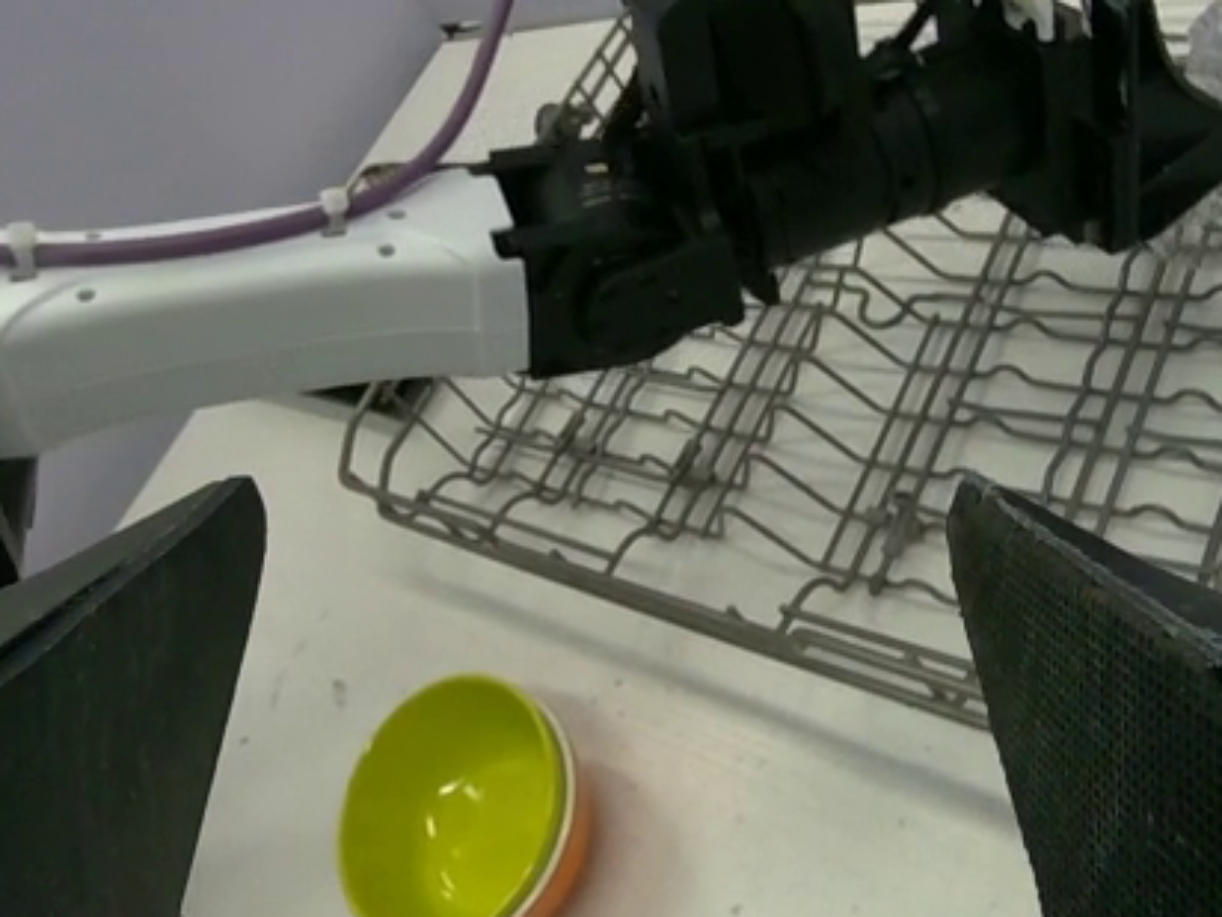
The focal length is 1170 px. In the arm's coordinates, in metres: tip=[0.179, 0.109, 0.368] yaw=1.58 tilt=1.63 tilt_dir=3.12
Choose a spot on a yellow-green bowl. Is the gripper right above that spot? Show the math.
Yellow-green bowl: at (455, 790)
Going straight down, the gripper lands: below the image
Offset right in the image: about -0.274 m
Offset up in the image: about 0.126 m
Image right, in the arm's axes = (cos(yaw), sin(yaw)) = (cos(1.58), sin(1.58)) = (-0.009, 1.000)
Image up, in the arm's axes = (-sin(yaw), cos(yaw)) = (-1.000, -0.009)
Move = offset right * image right + offset up * image up = -0.274 * (-0.009, 1.000) + 0.126 * (-1.000, -0.009) = (-0.124, -0.275) m
Goal = tip + move = (0.179, 0.109) + (-0.124, -0.275) = (0.055, -0.166) m
Length of the move = sqrt((-0.124)^2 + (-0.275)^2) = 0.302 m
Lined up (within 0.02 m)? 0.302 >= 0.02, so no
